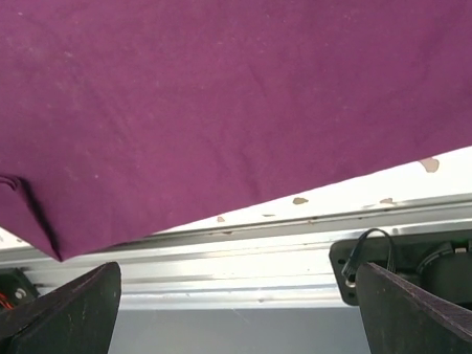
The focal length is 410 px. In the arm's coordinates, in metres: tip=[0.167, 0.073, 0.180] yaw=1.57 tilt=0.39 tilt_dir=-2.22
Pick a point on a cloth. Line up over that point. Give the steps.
Cloth: pixel (111, 102)
Where the gripper would land: (318, 99)
Offset right in the picture ≈ -0.166 m
Offset up in the picture ≈ -0.021 m
Picture right, in the arm's axes = (cos(yaw), sin(yaw)) = (cos(1.57), sin(1.57)) = (0.001, 1.000)
Picture up, in the arm's axes = (-sin(yaw), cos(yaw)) = (-1.000, 0.001)
Move = offset right · picture right + offset up · picture up = -0.166 · (0.001, 1.000) + (-0.021) · (-1.000, 0.001) = (0.021, -0.166) m
Goal = tip + move = (0.167, 0.073) + (0.021, -0.166) = (0.188, -0.093) m
Length of the move = √(0.021² + (-0.166)²) = 0.167 m
Lined up to begin with (within 0.02 m)? 0.167 ≥ 0.02, so no
